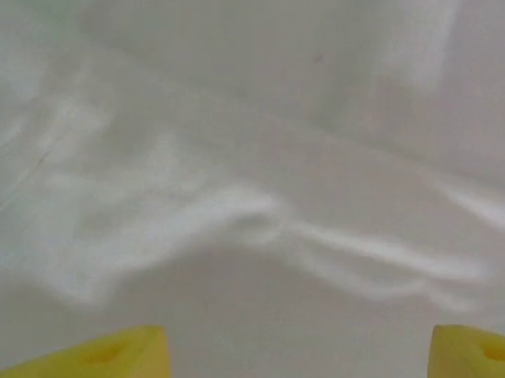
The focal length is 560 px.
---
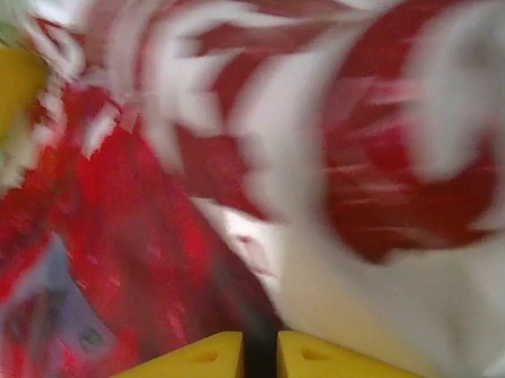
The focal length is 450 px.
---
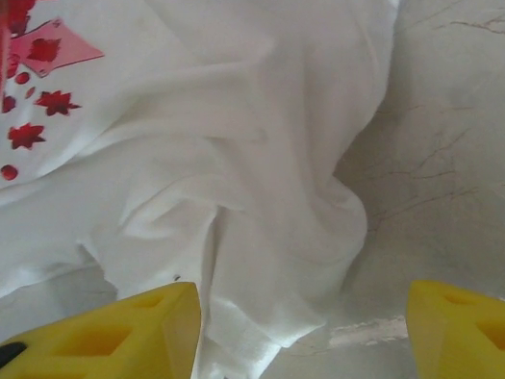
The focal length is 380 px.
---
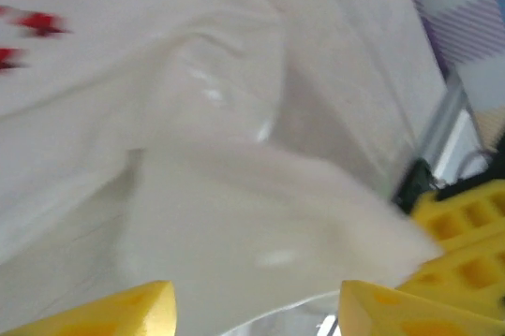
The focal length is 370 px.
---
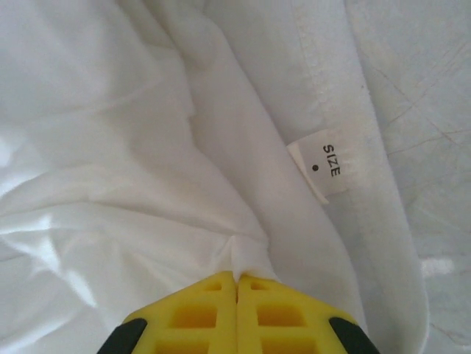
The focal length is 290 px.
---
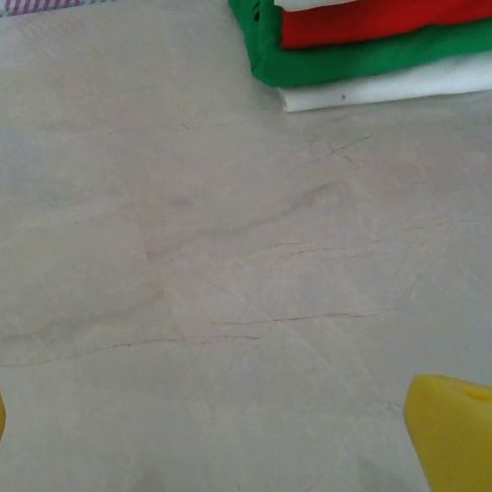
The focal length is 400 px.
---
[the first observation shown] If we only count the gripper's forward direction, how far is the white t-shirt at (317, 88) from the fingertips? 6.5 centimeters
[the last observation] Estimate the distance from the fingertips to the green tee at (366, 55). 19.0 centimeters
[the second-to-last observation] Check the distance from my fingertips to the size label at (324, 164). 5.5 centimeters
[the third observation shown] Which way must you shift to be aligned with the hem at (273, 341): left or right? Left
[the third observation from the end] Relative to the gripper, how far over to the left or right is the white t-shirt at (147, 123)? Left 6.3 centimeters
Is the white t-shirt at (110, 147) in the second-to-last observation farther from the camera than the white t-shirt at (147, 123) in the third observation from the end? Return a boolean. False
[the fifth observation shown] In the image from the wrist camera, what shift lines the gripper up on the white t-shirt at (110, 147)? Left 5.4 centimeters, then up 3.0 centimeters
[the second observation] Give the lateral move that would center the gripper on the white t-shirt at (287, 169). Right 0.4 centimeters
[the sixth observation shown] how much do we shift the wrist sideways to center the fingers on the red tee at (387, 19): Right 8.8 centimeters
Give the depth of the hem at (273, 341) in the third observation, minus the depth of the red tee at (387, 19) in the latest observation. -4.5 centimeters
